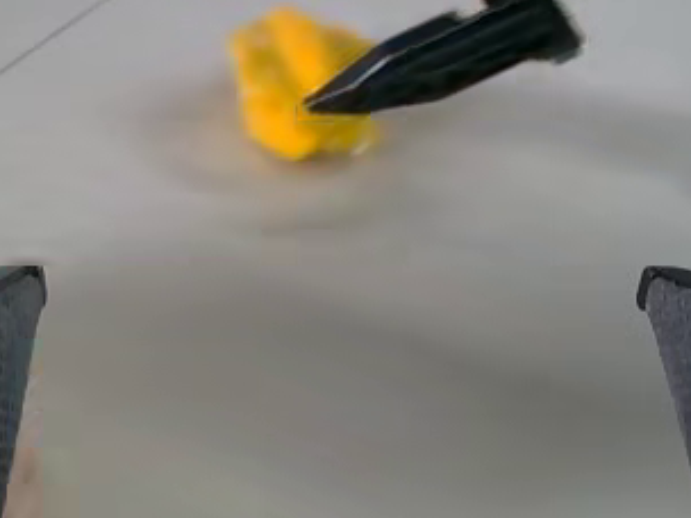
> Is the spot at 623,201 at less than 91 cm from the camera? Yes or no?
yes
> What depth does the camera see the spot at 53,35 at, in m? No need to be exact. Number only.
0.47
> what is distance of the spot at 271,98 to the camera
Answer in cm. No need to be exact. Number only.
37
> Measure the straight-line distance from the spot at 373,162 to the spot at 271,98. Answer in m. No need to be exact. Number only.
0.06
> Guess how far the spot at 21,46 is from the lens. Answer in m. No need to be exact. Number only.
0.46
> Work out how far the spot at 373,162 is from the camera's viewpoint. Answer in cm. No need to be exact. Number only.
40
